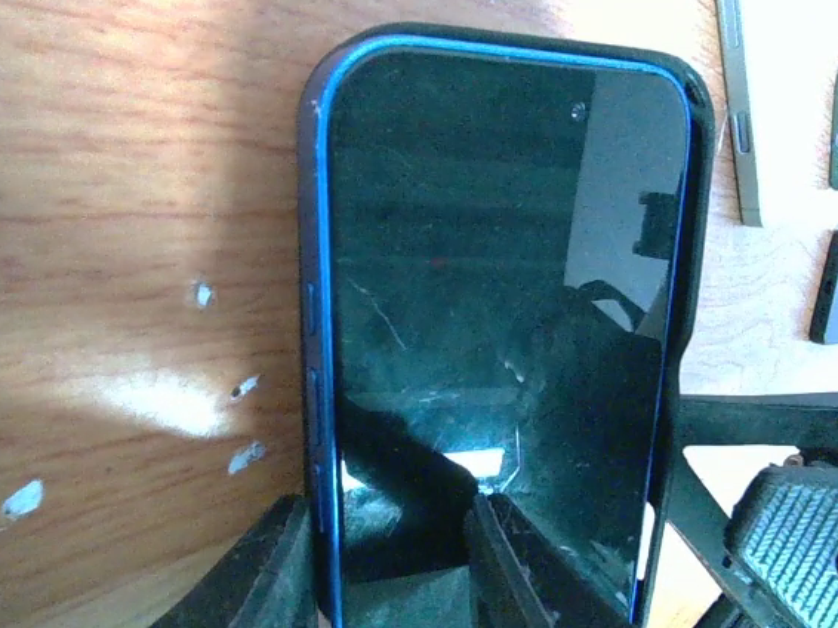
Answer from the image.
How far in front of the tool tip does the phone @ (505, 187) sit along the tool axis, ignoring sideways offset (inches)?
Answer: 0.6 in.
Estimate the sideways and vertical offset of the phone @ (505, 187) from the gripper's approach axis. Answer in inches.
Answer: 0.6 in to the right and 2.1 in up.
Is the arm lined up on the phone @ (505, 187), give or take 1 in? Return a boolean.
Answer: False
